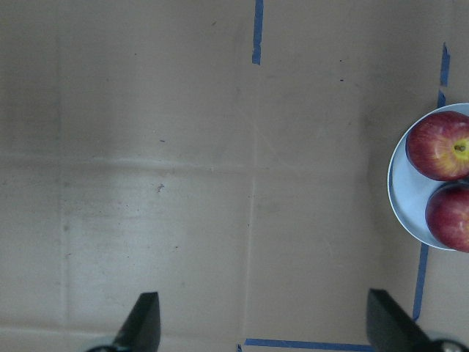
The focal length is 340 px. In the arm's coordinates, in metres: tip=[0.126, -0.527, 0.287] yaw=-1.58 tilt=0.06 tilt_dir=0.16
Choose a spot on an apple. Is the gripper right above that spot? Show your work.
Apple: at (437, 142)
Spot straight below the gripper: (249, 210)
Offset right in the picture ≈ 0.201 m
Offset up in the picture ≈ 0.081 m
Picture right, in the arm's axes = (cos(yaw), sin(yaw)) = (cos(-1.58), sin(-1.58)) = (-0.009, -1.000)
Picture up, in the arm's axes = (-sin(yaw), cos(yaw)) = (1.000, -0.009)
Move = offset right · picture right + offset up · picture up = 0.201 · (-0.009, -1.000) + 0.081 · (1.000, -0.009) = (0.079, -0.202) m
New position = tip + move = (0.126, -0.527) + (0.079, -0.202) = (0.205, -0.729) m
Length of the move = √(0.079² + (-0.202)²) = 0.217 m
Lined up (within 0.02 m)? 0.217 ≥ 0.02, so no
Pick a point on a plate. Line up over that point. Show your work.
Plate: at (411, 190)
Spot straight below the gripper: (249, 210)
Offset right in the picture ≈ 0.205 m
Offset up in the picture ≈ 0.024 m
Picture right, in the arm's axes = (cos(yaw), sin(yaw)) = (cos(-1.58), sin(-1.58)) = (-0.009, -1.000)
Picture up, in the arm's axes = (-sin(yaw), cos(yaw)) = (1.000, -0.009)
Move = offset right · picture right + offset up · picture up = 0.205 · (-0.009, -1.000) + 0.024 · (1.000, -0.009) = (0.022, -0.205) m
New position = tip + move = (0.126, -0.527) + (0.022, -0.205) = (0.148, -0.732) m
Length of the move = √(0.022² + (-0.205)²) = 0.206 m
Lined up already (within 0.02 m)? 0.206 ≥ 0.02, so no
